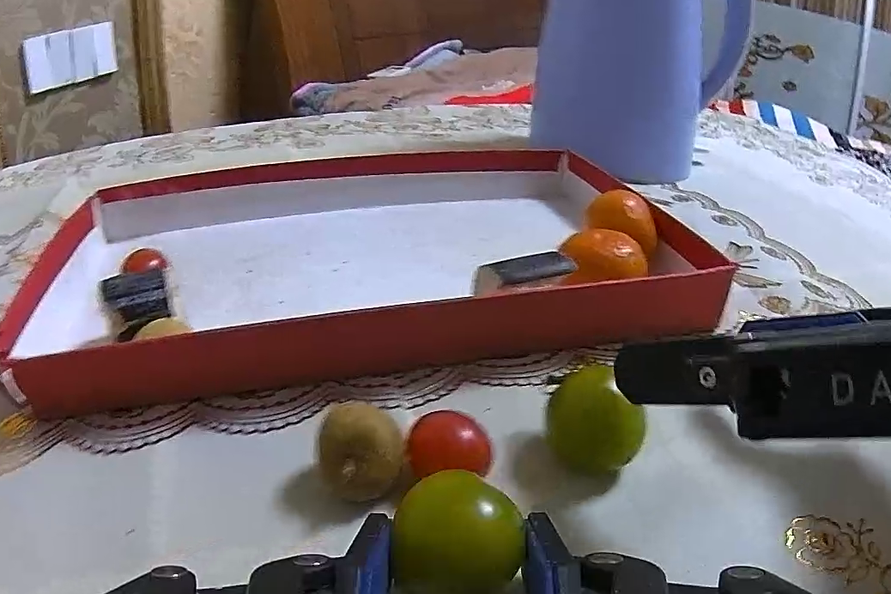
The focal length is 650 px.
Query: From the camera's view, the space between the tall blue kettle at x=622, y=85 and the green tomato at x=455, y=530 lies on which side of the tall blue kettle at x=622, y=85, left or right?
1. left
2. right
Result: 1
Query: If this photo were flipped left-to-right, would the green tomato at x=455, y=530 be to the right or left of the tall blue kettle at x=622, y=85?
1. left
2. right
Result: 2
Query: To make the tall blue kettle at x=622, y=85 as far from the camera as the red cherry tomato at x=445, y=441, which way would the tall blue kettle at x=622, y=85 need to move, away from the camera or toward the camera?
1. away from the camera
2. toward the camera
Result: 2
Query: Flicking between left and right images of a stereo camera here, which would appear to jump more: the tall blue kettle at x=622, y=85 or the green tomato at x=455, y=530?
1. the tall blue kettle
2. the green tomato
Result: 2
